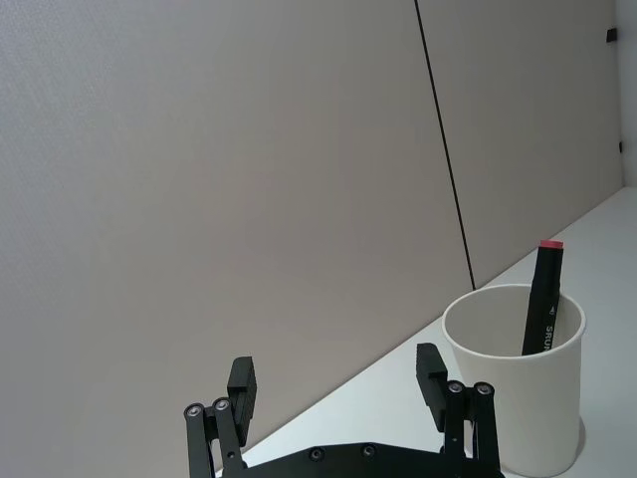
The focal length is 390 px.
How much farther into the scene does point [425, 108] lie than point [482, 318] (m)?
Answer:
0.133 m
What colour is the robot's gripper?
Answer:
Black
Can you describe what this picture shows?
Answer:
A black gripper is near a white cup holding a dark marker with a red end, on a white surface beside a plain greyish wall or panel.
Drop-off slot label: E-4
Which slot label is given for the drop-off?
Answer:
The drop-off slot label is E-4.
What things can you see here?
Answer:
I can see a white cup, a black marker with a red end, a black gripper, a white surface and a greyish panel with a dark line on it.
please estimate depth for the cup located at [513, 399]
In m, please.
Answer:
0.250 m
